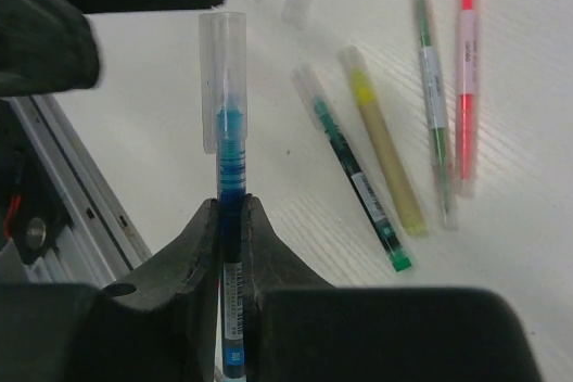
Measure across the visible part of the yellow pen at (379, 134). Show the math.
True size ≈ 12.3 cm
Endpoints: (346, 48), (418, 234)
Size in the image = √((418 − 346)² + (234 − 48)²) = 199 px
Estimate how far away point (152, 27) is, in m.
0.381
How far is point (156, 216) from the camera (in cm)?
33.8
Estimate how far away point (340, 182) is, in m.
0.262
